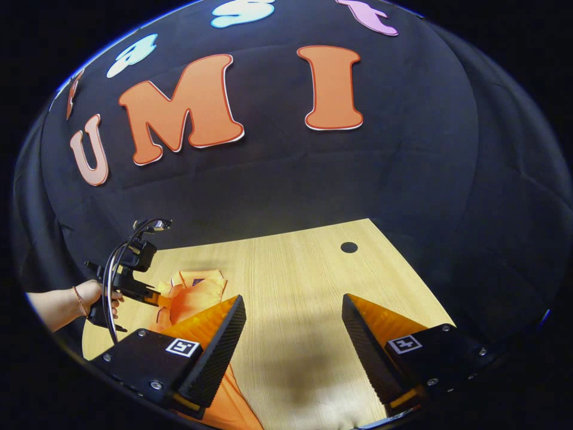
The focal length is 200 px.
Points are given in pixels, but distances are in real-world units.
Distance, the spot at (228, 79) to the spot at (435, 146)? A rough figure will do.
648 mm

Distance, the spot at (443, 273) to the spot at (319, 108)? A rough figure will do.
765 mm

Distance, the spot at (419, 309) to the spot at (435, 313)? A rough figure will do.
46 mm

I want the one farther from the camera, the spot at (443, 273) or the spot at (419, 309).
The spot at (443, 273)

